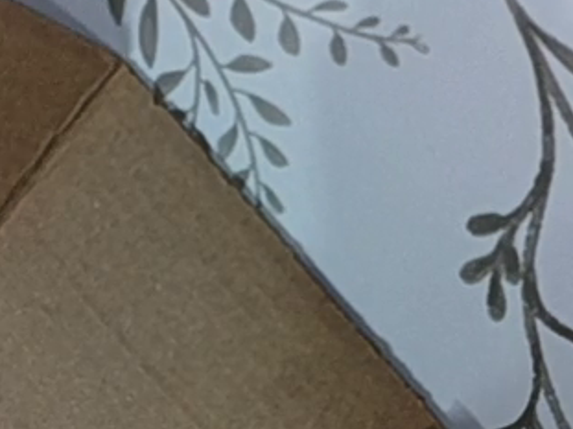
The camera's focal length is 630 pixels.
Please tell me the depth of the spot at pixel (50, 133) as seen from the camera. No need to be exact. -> 8 centimetres
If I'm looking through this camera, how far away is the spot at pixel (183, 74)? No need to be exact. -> 8 centimetres
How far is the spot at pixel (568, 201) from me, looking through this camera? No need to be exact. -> 7 centimetres
